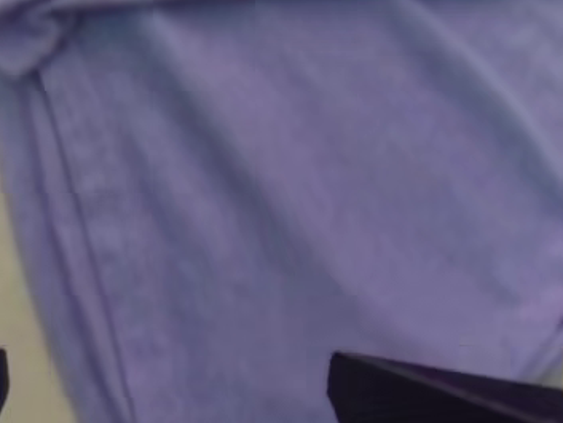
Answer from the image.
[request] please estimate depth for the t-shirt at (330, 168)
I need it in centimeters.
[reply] 25
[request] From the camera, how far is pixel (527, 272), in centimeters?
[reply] 28
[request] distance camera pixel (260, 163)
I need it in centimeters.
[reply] 24
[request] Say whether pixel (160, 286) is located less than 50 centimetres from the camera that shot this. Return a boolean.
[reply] True
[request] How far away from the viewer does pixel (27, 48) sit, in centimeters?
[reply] 20
